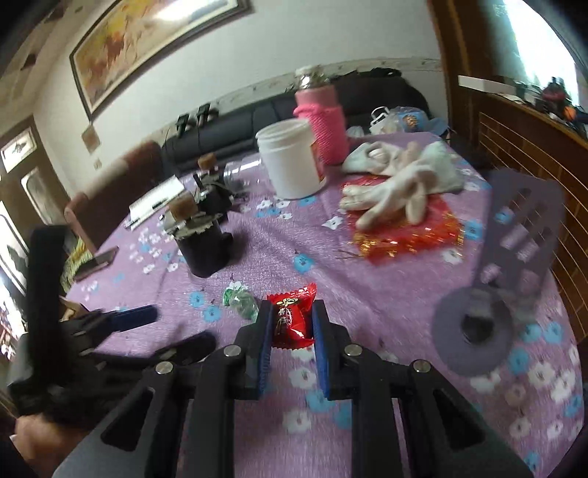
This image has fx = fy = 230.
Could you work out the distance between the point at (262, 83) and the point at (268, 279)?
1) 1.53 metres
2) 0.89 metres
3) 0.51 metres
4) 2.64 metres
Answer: 1)
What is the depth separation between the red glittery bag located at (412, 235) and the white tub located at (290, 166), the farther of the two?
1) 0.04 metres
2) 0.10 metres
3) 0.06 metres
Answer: 2)
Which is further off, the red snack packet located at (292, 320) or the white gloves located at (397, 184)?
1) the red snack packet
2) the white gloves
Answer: 2)
